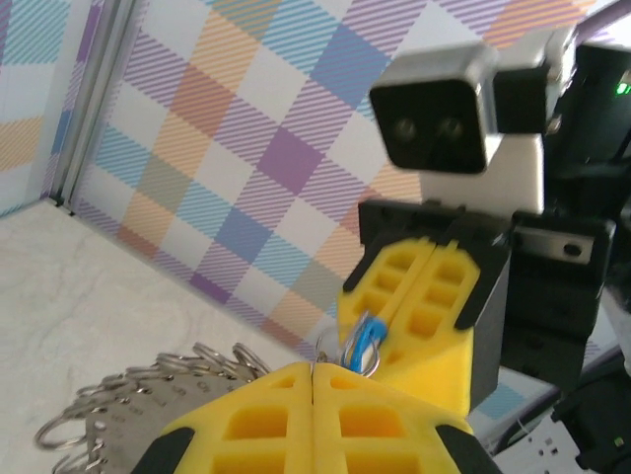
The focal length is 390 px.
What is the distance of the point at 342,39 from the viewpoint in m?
0.561

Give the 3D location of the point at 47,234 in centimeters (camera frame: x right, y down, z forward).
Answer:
(-43.9, -0.6, 64.2)

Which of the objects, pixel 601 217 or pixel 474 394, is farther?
pixel 601 217

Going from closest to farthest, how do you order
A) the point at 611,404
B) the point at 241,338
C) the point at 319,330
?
1. the point at 611,404
2. the point at 241,338
3. the point at 319,330

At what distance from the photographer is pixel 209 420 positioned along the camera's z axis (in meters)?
0.065

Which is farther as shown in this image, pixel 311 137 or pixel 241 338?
pixel 241 338

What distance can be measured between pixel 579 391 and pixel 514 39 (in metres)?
0.446

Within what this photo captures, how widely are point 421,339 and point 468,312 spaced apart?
17 millimetres

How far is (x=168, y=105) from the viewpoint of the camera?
2.141 ft

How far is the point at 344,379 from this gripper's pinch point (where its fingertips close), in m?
0.015

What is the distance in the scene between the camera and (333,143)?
0.632 meters

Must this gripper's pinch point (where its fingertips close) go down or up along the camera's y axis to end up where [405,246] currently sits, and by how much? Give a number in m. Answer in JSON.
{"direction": "up", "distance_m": 0.032}

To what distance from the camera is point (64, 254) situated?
2.073 feet

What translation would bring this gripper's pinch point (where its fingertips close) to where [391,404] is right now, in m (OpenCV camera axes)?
(0.014, -0.005, -0.023)

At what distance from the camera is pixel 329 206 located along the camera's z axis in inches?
26.85

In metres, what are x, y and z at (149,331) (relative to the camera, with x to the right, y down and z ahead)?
(-0.255, 0.148, 0.612)

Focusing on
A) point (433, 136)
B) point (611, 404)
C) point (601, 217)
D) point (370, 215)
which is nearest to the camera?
point (433, 136)

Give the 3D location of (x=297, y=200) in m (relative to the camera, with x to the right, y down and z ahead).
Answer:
(-0.022, -0.066, 0.687)

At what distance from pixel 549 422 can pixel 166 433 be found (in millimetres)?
477

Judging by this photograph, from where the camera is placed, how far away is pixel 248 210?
0.713 meters

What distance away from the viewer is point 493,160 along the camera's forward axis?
0.520 feet

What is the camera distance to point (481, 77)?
0.408 ft

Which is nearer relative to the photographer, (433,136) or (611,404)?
(433,136)

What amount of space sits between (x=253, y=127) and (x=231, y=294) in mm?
346

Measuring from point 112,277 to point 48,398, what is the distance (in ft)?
0.733

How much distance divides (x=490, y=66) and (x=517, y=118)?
0.067 ft

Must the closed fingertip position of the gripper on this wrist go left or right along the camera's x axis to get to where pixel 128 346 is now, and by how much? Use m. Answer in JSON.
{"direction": "left", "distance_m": 0.271}
